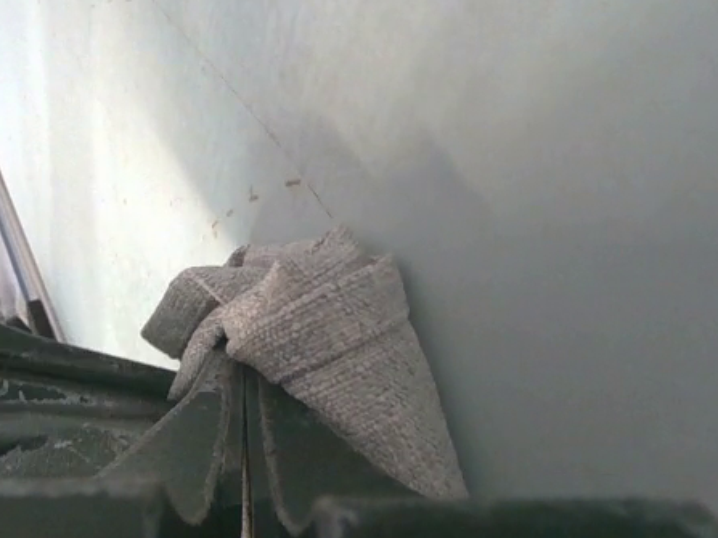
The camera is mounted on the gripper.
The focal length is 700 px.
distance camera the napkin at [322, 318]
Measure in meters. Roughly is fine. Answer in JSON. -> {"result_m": 0.11}
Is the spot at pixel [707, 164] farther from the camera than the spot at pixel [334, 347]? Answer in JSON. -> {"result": false}
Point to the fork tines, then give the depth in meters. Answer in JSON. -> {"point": null, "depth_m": null}
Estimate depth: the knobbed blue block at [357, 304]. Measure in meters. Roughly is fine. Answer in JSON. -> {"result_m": null}
